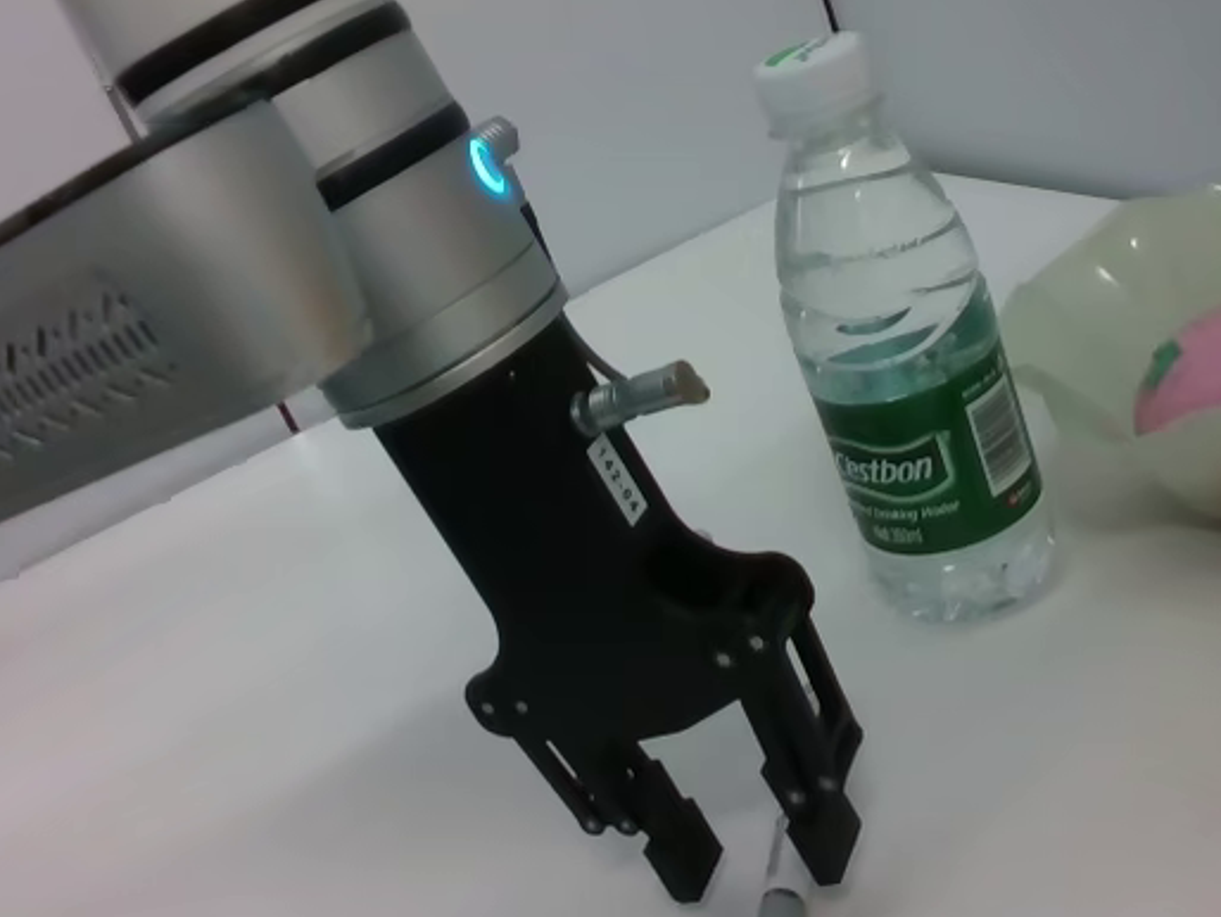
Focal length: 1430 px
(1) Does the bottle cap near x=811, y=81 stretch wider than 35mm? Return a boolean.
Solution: False
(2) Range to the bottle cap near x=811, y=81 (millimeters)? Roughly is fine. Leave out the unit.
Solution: 384
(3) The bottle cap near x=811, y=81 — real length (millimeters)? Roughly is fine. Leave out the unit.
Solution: 31
